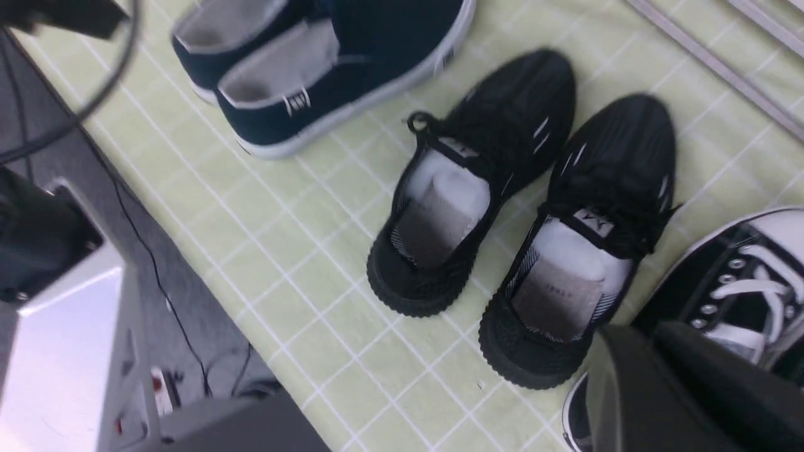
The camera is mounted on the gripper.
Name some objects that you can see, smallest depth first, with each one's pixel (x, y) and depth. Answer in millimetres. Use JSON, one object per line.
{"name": "black and white canvas sneaker", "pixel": [742, 286], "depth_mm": 405}
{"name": "black sneaker", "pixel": [607, 206], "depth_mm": 408}
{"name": "black sneaker", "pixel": [510, 128], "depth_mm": 449}
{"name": "navy blue slip-on shoe", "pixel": [321, 73], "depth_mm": 482}
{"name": "navy blue slip-on shoe", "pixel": [214, 36], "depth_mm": 496}

